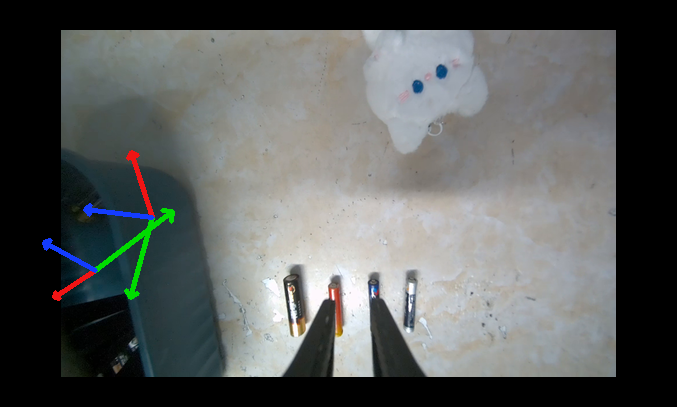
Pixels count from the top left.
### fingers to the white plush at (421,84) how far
The white plush at (421,84) is 12.7 centimetres away.

